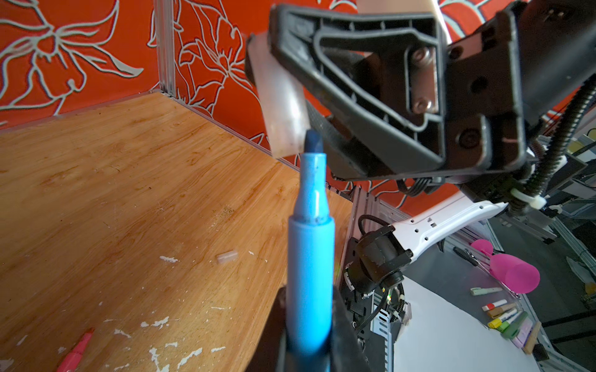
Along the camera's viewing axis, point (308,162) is 6.7 centimeters out.
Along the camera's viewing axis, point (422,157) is 8.6 centimeters out.
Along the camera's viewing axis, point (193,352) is 28.9 centimeters out.
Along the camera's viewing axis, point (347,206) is 61.8 centimeters out.
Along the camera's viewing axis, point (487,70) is 8.7 centimeters out.
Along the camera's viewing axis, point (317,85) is 6.7 centimeters out.
